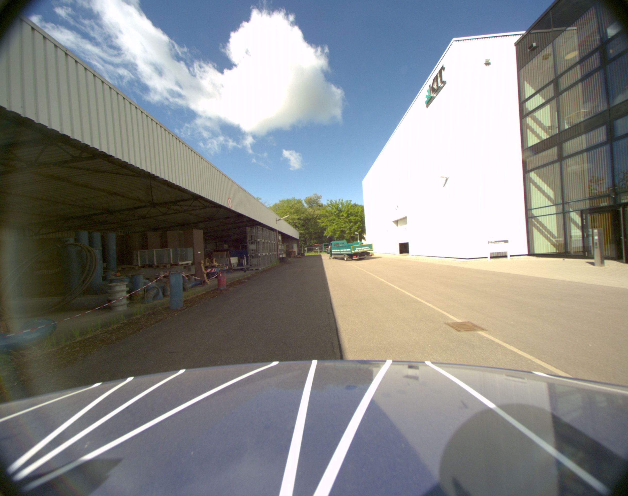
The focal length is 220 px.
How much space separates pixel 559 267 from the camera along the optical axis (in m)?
10.3

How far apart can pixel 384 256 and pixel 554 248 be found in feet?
49.9

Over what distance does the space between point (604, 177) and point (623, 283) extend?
7138mm

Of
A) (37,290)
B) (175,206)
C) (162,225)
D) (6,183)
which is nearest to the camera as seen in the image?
(6,183)

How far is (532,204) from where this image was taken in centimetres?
1416

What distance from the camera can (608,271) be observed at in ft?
28.0

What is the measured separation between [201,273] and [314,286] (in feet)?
19.3

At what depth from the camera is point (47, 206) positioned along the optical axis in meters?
11.7

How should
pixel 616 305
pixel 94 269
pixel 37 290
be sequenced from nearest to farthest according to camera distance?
pixel 616 305, pixel 94 269, pixel 37 290

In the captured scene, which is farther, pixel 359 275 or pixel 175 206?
pixel 175 206

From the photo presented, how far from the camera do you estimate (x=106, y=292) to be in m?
6.97

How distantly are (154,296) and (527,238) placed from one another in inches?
801

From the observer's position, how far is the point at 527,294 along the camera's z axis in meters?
6.36

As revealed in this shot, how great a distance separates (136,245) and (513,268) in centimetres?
1858

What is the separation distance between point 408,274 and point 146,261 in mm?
12461

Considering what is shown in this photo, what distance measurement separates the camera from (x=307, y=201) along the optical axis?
70.6 meters

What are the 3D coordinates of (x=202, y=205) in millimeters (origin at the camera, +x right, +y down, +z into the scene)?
(-8317, -3299, 16303)

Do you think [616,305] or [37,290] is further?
[37,290]

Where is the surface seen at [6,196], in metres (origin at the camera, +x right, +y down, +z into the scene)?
(-13.28, -2.33, 9.50)

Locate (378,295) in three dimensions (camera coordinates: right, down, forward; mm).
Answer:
(2213, 1564, 7687)

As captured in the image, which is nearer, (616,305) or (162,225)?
(616,305)

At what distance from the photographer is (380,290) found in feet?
28.4

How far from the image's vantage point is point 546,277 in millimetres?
8275
